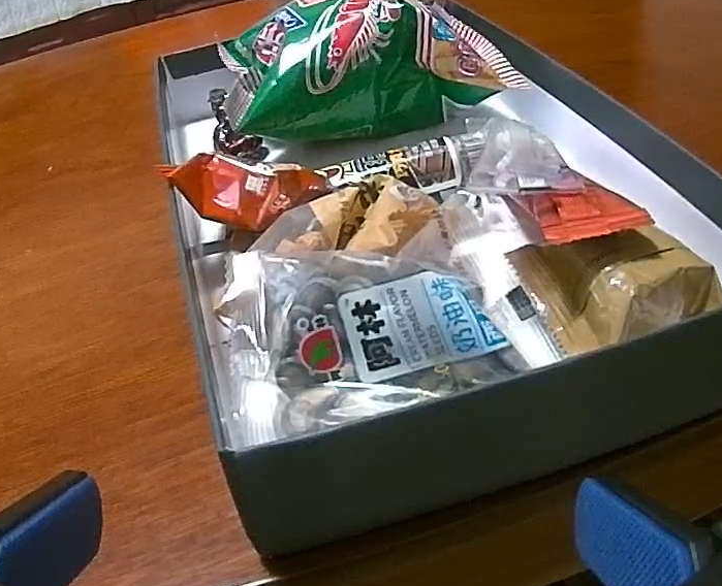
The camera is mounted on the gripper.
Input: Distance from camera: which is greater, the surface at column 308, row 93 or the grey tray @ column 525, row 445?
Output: the surface at column 308, row 93
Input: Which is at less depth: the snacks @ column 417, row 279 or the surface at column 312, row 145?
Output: the snacks @ column 417, row 279
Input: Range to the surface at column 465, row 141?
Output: 323 mm
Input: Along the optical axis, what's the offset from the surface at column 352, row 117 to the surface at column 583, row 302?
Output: -125 mm
